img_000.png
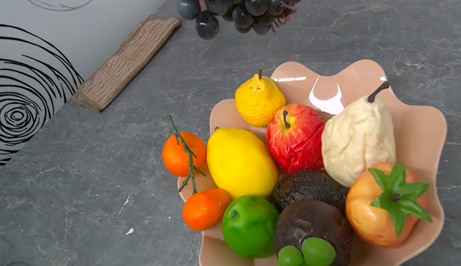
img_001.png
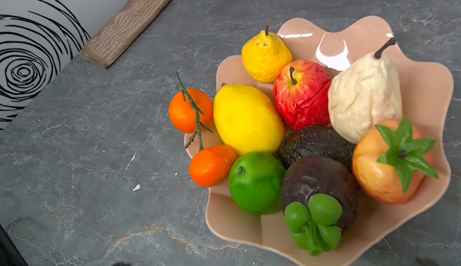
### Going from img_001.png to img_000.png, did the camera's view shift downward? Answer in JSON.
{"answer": "no"}

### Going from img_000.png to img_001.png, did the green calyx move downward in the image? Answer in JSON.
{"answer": "no"}

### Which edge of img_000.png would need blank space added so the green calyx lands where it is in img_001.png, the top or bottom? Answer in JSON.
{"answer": "bottom"}

